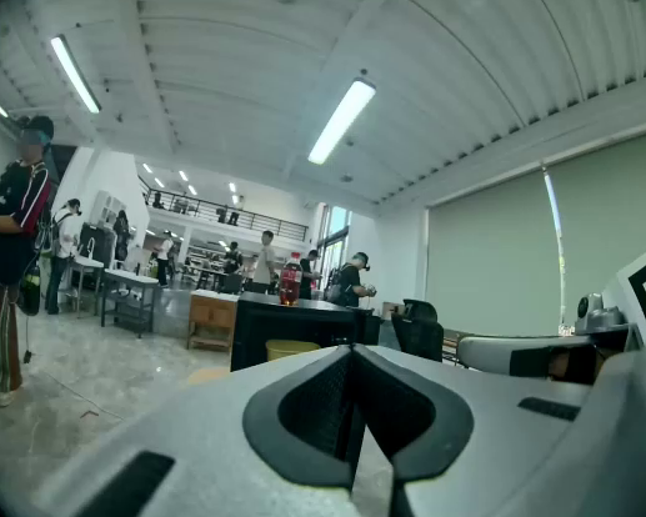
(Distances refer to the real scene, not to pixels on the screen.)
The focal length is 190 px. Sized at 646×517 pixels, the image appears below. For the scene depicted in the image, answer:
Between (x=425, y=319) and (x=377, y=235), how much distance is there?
8.016 ft

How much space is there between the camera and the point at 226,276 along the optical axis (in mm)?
3398

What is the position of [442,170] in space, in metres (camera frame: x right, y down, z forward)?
(1.635, -1.221, 2.140)

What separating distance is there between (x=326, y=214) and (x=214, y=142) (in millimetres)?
3007

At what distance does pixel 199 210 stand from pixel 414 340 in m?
4.82

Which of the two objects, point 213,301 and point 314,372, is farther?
point 213,301

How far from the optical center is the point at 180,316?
2.87 meters

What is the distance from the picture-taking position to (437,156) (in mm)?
1939

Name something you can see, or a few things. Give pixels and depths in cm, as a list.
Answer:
- red bottle (289, 284): 55.6 cm

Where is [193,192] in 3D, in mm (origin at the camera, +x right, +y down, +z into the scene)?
(-3108, -1519, 3929)

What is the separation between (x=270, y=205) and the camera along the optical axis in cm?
442.8

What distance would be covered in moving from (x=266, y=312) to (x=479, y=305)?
240.0cm

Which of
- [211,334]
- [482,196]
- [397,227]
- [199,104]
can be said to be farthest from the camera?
[397,227]

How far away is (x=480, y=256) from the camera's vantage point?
1829 mm

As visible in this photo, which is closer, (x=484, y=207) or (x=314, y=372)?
(x=314, y=372)

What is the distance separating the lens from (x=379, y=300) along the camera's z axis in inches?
122.09

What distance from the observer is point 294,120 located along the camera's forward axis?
71.86 inches

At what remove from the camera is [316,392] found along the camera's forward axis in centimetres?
7.6
